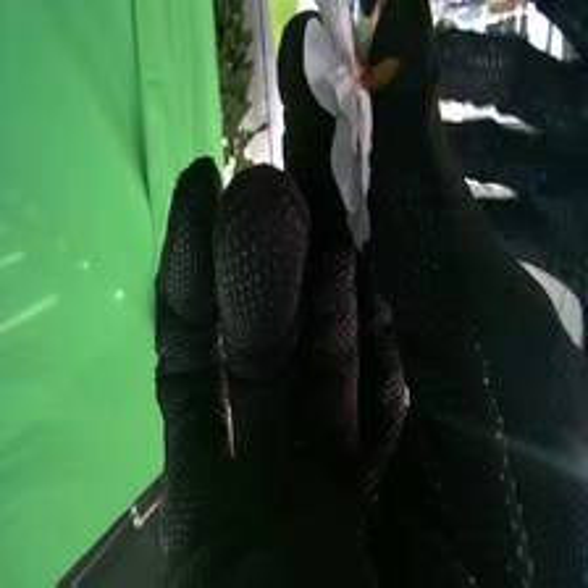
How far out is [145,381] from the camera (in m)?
1.145

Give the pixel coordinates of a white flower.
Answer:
[345,129]

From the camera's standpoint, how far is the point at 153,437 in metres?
1.194

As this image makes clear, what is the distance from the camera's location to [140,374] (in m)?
1.126
